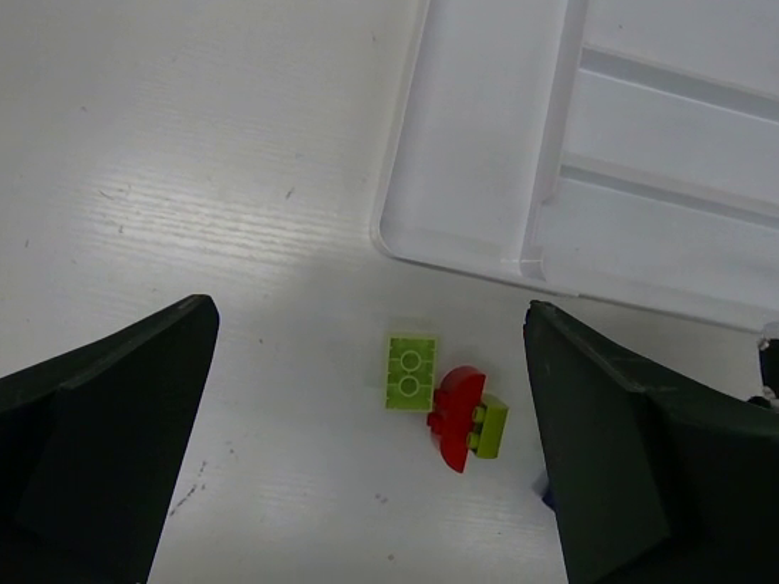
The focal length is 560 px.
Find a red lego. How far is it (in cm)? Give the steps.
Pixel: (451, 421)
Edges: (443, 456), (464, 366)
Size in pixels = sqrt((464 - 443)^2 + (456 - 366)^2) = 92 px
Physical size ≈ 5.7 cm
Distance = focal length * physical size / size in pixels = 560 * 5.7 / 92 = 34.7 cm
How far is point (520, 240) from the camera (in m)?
0.39
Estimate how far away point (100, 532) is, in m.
0.09
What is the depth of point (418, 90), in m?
0.38
